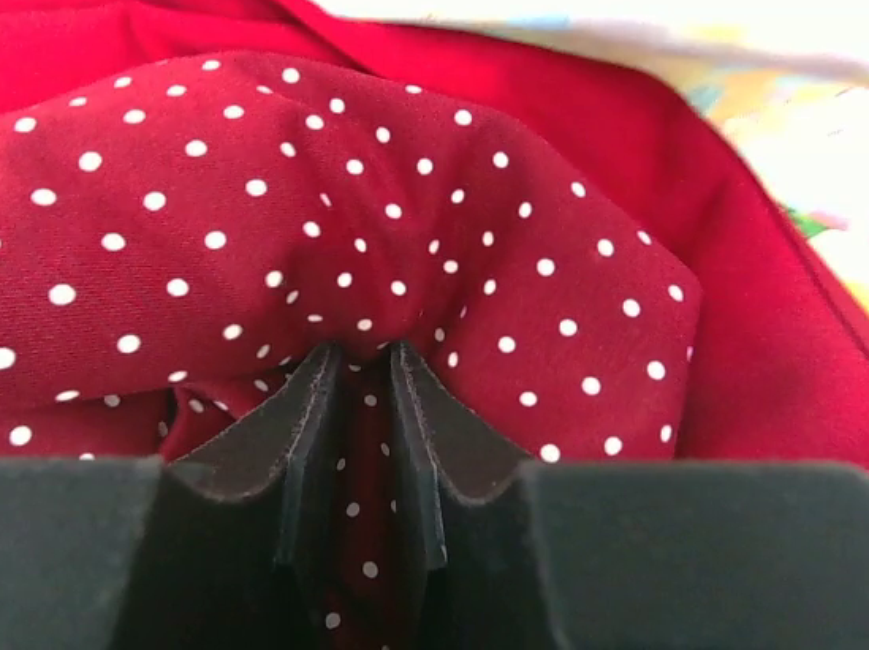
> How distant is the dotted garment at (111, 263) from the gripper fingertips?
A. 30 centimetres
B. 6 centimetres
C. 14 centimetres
B
